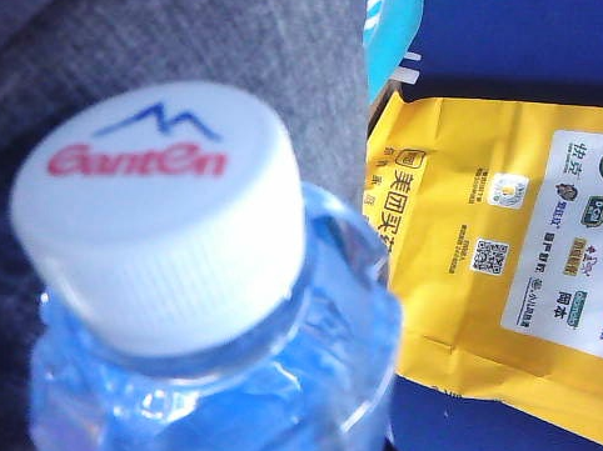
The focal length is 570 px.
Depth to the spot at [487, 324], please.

About 12 in

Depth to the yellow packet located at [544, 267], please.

About 12 in

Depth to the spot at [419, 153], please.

About 14 in

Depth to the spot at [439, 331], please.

About 13 in

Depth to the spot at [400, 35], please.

About 12 in

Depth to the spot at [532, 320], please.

About 12 in

